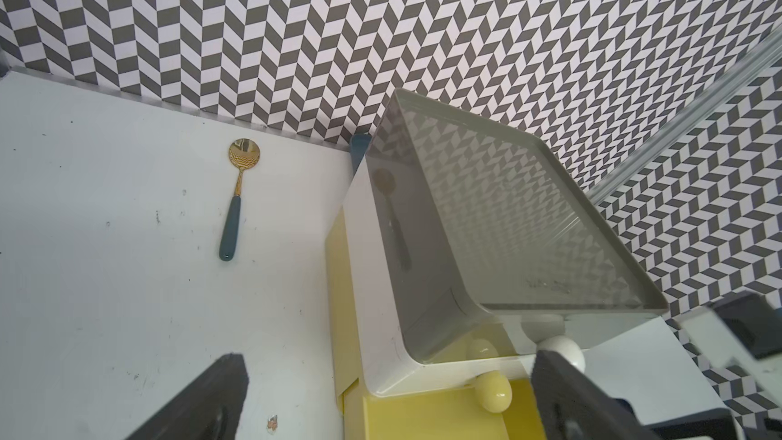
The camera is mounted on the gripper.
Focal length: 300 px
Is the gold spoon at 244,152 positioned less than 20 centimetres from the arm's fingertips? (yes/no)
No.
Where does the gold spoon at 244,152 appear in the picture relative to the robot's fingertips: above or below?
Above.
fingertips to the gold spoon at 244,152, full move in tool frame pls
Left: 18.5 centimetres, down: 6.6 centimetres, forward: 34.3 centimetres.
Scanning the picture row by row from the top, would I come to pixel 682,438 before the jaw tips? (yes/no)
No.
